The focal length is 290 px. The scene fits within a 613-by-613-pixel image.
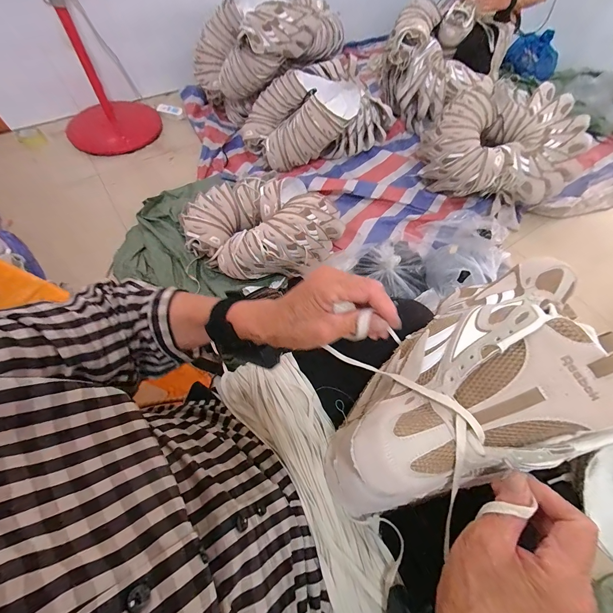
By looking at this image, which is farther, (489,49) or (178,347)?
(489,49)

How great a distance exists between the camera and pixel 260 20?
1.18 m

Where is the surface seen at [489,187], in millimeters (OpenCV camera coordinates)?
(726, -469, 1152)

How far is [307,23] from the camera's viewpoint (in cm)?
121.8

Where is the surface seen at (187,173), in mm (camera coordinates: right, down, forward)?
(-655, -729, 1599)

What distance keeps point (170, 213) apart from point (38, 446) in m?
1.10

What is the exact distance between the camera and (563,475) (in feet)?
0.98

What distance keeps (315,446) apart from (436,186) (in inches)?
49.11

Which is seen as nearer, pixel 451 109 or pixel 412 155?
pixel 451 109

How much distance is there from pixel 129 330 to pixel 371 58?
2438mm

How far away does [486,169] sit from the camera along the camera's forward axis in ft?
3.54

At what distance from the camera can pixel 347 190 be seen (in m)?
1.24

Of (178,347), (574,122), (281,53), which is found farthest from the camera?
(281,53)

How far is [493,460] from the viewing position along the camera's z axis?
9.45 inches

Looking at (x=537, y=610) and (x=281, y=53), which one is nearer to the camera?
(x=537, y=610)

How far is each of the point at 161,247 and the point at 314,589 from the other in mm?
1082

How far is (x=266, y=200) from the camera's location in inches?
39.99

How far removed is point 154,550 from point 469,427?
0.24m

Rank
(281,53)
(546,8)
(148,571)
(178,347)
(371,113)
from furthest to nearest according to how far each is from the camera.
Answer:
(546,8), (371,113), (281,53), (178,347), (148,571)

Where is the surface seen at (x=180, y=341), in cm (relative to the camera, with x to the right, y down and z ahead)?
(-14.0, 3.9, 32.3)

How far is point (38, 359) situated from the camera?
231 mm

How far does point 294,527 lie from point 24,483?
0.697ft

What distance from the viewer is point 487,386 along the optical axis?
0.24 metres
